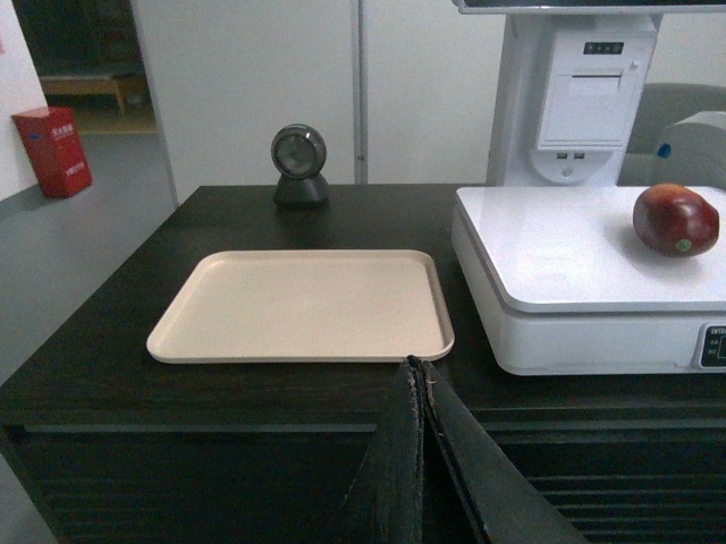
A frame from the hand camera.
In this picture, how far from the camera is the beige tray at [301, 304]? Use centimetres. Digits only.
52.8
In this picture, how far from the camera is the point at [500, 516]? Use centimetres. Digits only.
6.1
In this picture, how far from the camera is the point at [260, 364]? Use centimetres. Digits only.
44.2
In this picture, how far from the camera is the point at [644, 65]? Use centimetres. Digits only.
56.9
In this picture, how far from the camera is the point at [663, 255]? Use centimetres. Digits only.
43.1
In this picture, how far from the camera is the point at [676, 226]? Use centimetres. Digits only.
39.8
